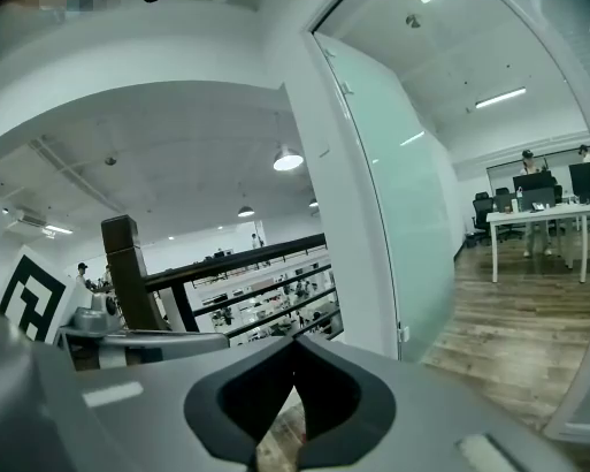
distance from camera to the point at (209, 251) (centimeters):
529.7
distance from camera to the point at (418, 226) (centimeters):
89.6
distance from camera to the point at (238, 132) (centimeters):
301.5
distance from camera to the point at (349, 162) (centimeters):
81.6
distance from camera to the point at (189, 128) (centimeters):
252.1
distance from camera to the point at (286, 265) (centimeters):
664.6
